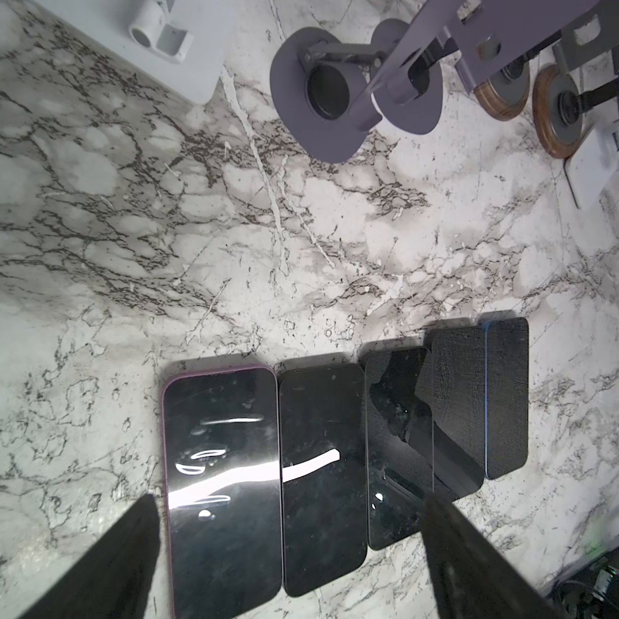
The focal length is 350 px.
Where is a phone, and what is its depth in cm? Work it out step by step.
Location: (221, 407)
Endpoints: (165, 495), (279, 490)
Span in the image = √((279 - 165)² + (495 - 490)²) = 114 px
Physical span ≈ 7.2 cm
Distance = focal length × physical span / span in the image = 350 × 7.2 / 114 = 22.1 cm
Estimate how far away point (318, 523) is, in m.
0.244
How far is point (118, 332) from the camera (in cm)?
19.0
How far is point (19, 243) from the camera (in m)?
0.169
